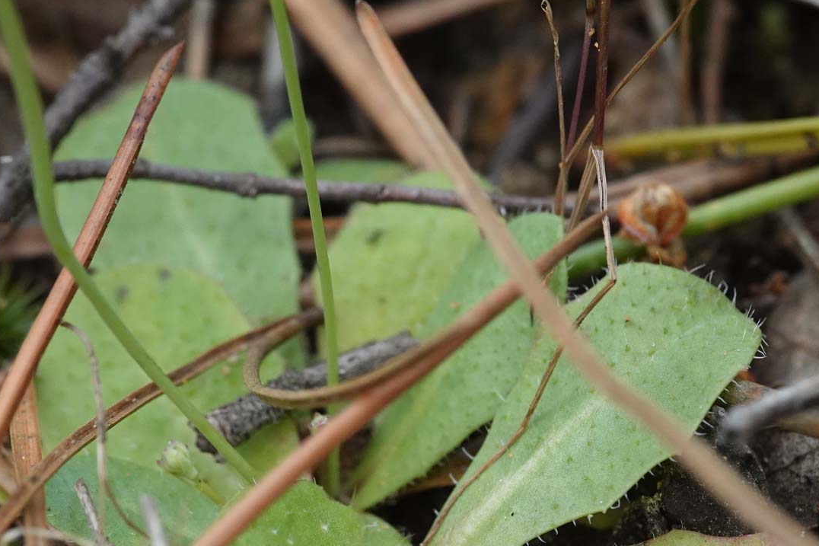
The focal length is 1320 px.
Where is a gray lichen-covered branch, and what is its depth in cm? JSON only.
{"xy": [304, 379], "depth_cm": 8.4}
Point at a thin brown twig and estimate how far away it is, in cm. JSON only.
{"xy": [409, 193], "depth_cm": 8.9}
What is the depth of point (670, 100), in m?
0.108
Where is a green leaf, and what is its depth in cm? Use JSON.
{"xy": [586, 423], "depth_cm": 7.6}
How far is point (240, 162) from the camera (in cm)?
9.8
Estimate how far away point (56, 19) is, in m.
0.120
